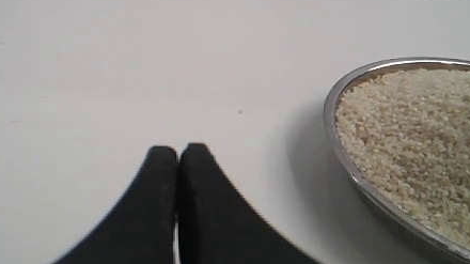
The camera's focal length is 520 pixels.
* **the rice left-right offset:** right by 0.177 metres
